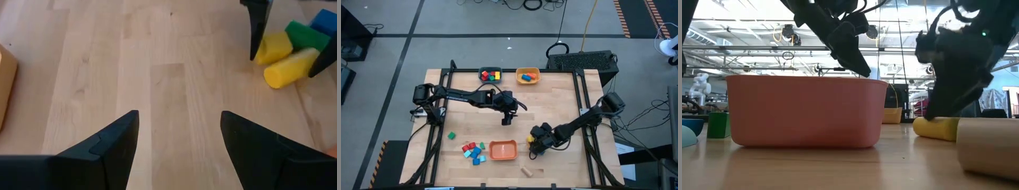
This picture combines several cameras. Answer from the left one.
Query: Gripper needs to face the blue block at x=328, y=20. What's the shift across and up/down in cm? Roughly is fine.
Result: Adjust 20 centimeters to the right and 6 centimeters up.
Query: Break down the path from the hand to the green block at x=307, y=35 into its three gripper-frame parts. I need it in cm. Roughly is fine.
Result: 17 centimeters to the right, 4 centimeters up and 14 centimeters forward in the hand's frame.
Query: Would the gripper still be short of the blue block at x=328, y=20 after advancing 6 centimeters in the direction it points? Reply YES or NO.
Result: YES
